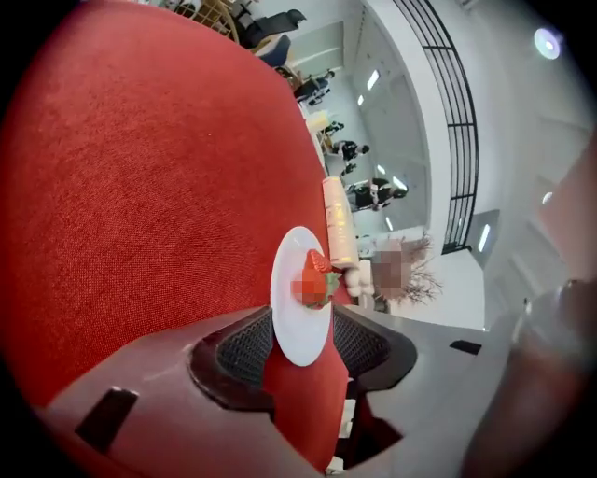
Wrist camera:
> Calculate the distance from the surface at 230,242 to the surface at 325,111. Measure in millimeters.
1016 millimeters.
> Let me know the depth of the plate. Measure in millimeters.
125 millimeters.
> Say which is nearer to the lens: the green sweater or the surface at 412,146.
Not in frame.
